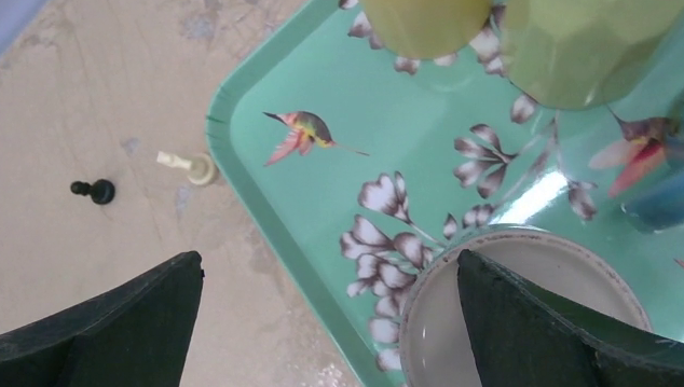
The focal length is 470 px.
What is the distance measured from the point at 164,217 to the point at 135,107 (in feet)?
0.318

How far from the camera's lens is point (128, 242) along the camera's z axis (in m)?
0.365

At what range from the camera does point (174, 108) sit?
0.368 m

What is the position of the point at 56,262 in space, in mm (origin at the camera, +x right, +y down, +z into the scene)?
(-241, 58, 386)

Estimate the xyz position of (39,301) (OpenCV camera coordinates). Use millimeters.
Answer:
(-257, 91, 386)

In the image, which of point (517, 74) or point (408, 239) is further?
point (408, 239)

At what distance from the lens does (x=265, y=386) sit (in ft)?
1.033

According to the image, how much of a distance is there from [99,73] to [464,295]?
37.7 cm

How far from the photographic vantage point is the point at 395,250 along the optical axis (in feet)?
0.972

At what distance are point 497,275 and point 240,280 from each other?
0.800 ft

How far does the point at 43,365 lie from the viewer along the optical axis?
6.6 centimetres

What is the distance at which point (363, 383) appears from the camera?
27.8 cm

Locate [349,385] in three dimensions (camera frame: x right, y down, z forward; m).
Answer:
(0.004, 0.124, 0.298)

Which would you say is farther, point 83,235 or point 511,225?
point 83,235

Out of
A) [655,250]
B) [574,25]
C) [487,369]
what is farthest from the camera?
[655,250]

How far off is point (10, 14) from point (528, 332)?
541mm

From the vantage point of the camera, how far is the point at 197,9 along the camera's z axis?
374mm

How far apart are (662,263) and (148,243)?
340 millimetres

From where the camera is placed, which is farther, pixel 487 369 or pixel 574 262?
pixel 574 262

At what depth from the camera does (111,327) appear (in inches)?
3.42

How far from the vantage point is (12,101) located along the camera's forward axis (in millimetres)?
426

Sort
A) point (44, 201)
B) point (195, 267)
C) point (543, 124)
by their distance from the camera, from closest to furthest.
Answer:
1. point (195, 267)
2. point (543, 124)
3. point (44, 201)

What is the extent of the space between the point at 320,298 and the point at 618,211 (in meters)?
0.181
